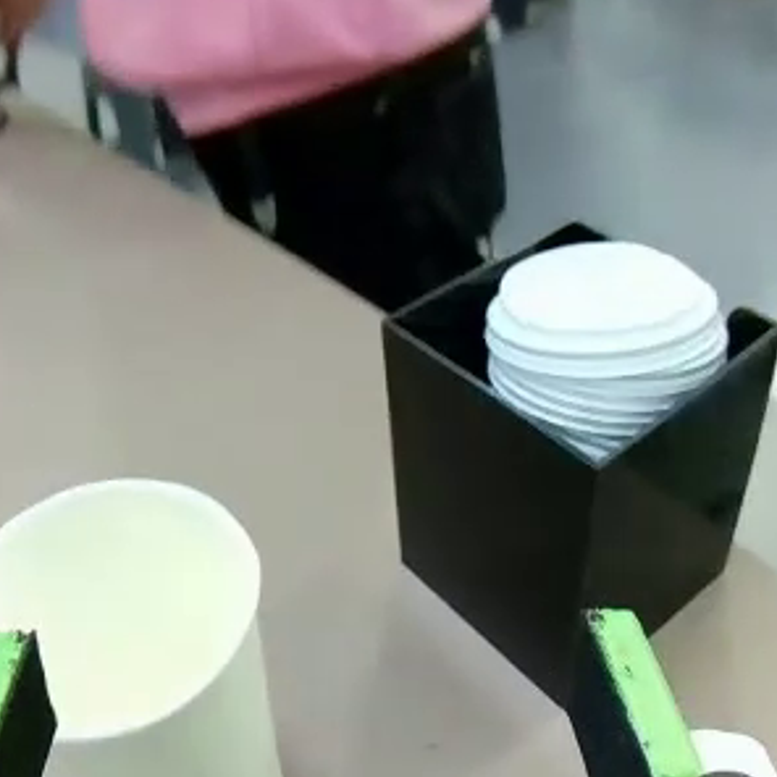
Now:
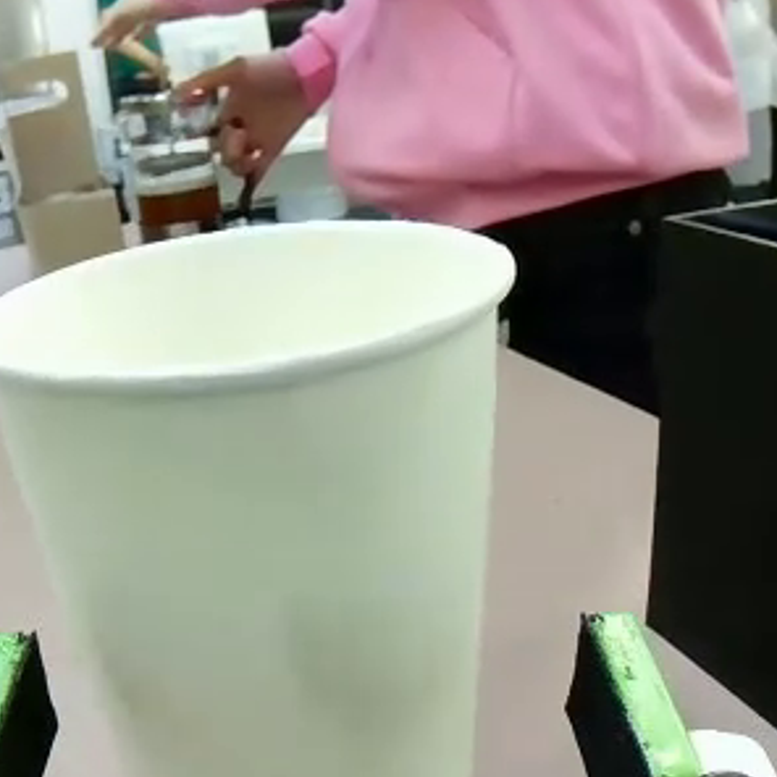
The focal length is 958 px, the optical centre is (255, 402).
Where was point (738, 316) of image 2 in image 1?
[446, 408]
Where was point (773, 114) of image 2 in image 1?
out of view
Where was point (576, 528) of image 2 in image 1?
[349, 465]
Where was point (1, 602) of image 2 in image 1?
out of view
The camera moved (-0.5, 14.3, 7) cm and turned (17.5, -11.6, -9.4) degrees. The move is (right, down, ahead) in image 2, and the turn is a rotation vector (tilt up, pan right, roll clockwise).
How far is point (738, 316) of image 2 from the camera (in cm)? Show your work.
Match in image 1: (446, 408)
Lens distortion: too large to triangulate
Depth ~ 23.6 cm
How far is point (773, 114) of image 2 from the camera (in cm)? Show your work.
Match in image 1: out of view, so can't triangulate
Depth ~ 306.5 cm
